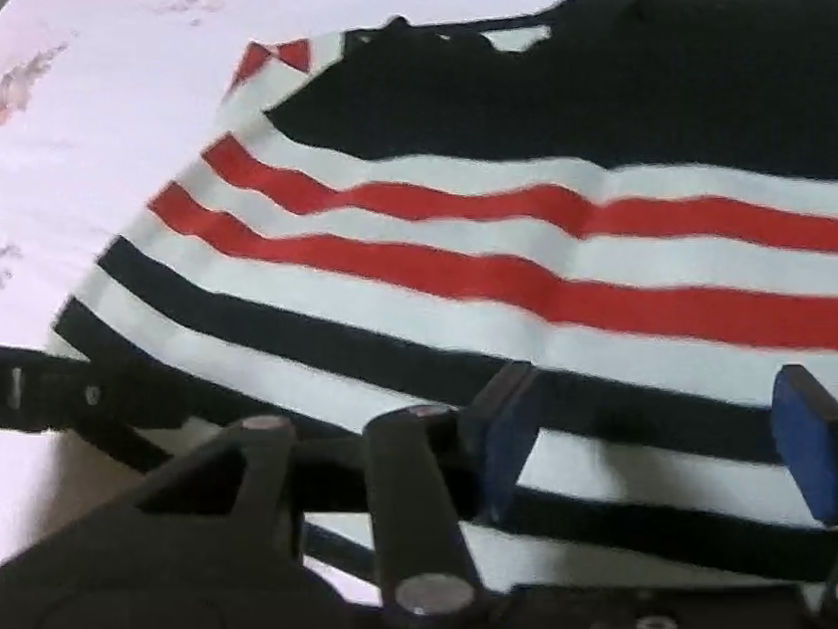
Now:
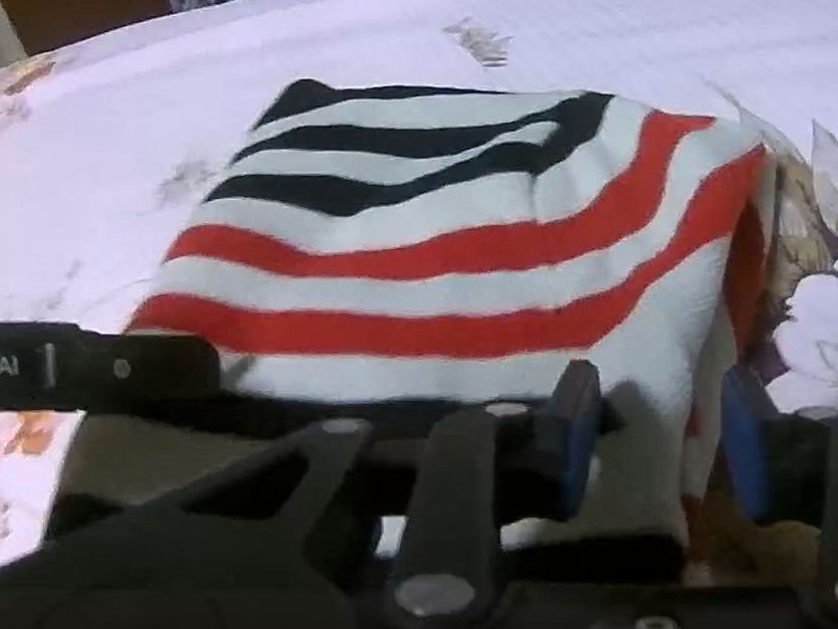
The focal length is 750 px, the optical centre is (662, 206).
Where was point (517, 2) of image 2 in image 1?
out of view
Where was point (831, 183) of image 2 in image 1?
out of view
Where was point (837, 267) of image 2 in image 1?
out of view
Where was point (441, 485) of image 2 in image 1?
on the gripper
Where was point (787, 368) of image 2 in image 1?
out of view
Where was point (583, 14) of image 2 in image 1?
out of view
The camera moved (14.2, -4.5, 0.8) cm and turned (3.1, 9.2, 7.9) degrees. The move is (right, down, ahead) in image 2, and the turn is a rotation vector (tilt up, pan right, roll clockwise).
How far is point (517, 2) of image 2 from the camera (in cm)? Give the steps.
Same point in image 1: out of view, so can't triangulate
Estimated depth ≈ 41.8 cm
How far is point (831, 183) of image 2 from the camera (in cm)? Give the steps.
Same point in image 1: out of view, so can't triangulate
Estimated depth ≈ 27.6 cm
